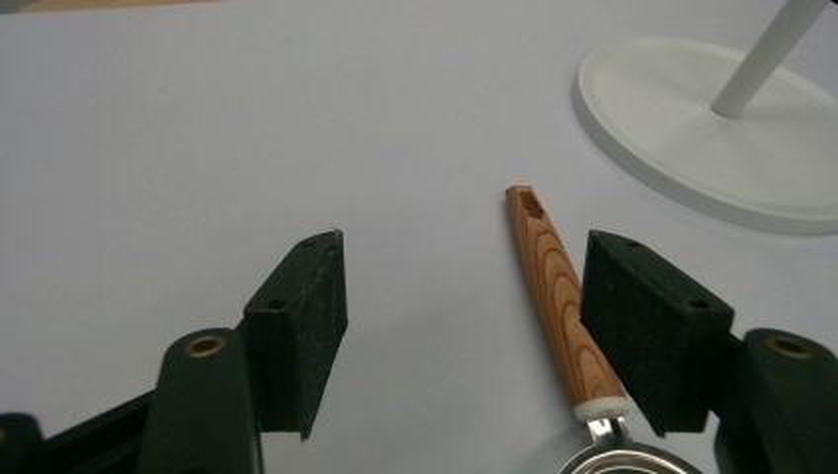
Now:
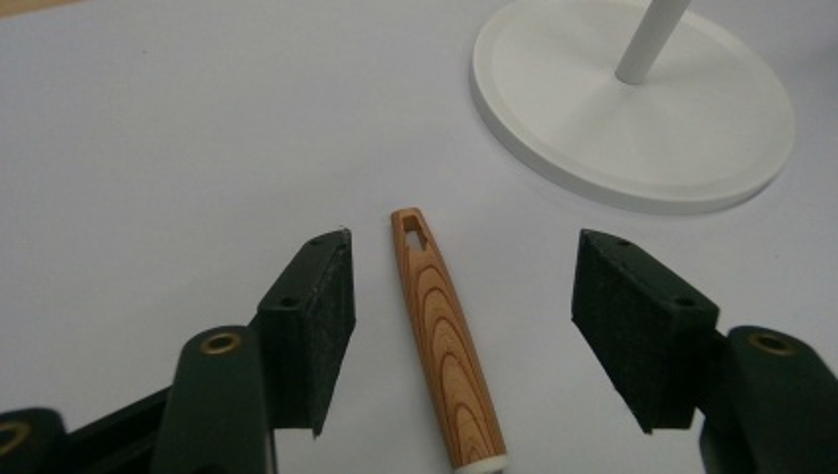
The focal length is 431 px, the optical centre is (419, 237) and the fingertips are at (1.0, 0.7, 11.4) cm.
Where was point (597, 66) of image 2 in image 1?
[693, 99]
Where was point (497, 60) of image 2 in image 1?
[600, 83]
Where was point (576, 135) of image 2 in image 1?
[676, 151]
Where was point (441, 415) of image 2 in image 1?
[562, 359]
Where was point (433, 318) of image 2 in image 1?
[554, 273]
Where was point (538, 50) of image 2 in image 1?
[638, 80]
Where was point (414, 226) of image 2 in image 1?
[529, 200]
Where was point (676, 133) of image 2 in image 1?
[774, 162]
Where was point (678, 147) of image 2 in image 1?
[777, 173]
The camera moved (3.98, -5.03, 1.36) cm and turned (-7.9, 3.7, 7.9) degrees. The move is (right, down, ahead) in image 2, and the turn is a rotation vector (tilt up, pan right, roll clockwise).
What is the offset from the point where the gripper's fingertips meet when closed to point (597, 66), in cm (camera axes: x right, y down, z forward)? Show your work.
Same point in image 1: (693, 99)
Lens distortion: small
With the camera's turn undone = (693, 99) rotated by (7.9, -3.7, -7.9) degrees = (645, 1)
Disparity in y = 1 − 66 = -65 px
Pixels from centre = 1 − 237 = -236 px
Depth = (focal length × move down − pixels from centre × move ahead) / disparity = (431 × (-5.03) − (-236) × 1.36) / (-65) = (-2167.93 − (-320.96)) / (-65) = -1846.97 / (-65) = 28.4 cm
Right of the camera ≈ 11.9 cm
Down from the camera ≈ -11.5 cm
From the fingertips = (right, down, depth) − fingertips = (11.9, -11.5, 28.4) − (1.0, 0.7, 11.4) = (10.9, -12.2, 17.0) cm
Between the fingers? no
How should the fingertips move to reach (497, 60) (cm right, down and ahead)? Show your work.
Same point in image 1: (600, 83)
Lens distortion: small
With the camera's turn undone = (600, 83) rotated by (7.9, -3.7, -7.9) degrees = (551, -6)
Disparity in y = -6 − 60 = -66 px
Pixels from centre = -6 − 237 = -243 px
Depth = (focal length × move down − pixels from centre × move ahead) / disparity = (431 × (-5.03) − (-243) × 1.36) / (-66) = (-2167.93 − (-330.48)) / (-66) = -1837.45 / (-66) = 27.8 cm
Right of the camera ≈ 5.1 cm
Down from the camera ≈ -11.6 cm
From the fingertips = (right, down, depth) − fingertips = (5.1, -11.6, 27.8) − (1.0, 0.7, 11.4) = (4.1, -12.3, 16.4) cm
Between the fingers? no
